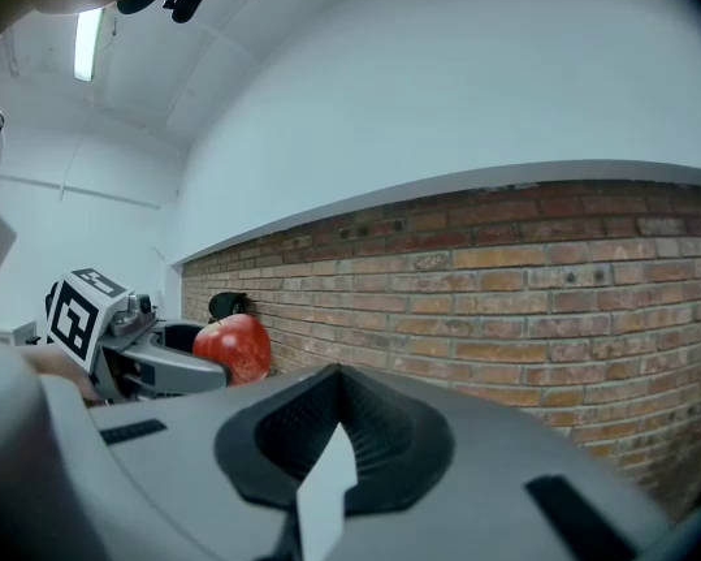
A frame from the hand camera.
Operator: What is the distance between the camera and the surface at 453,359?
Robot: Roughly 46.0 cm
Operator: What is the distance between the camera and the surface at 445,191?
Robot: Roughly 43.8 cm
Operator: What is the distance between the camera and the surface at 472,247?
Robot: Roughly 44.5 cm
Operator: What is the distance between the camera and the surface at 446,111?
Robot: Roughly 34.4 cm
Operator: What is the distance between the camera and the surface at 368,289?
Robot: Roughly 60.1 cm
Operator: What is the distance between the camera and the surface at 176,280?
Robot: Roughly 178.2 cm
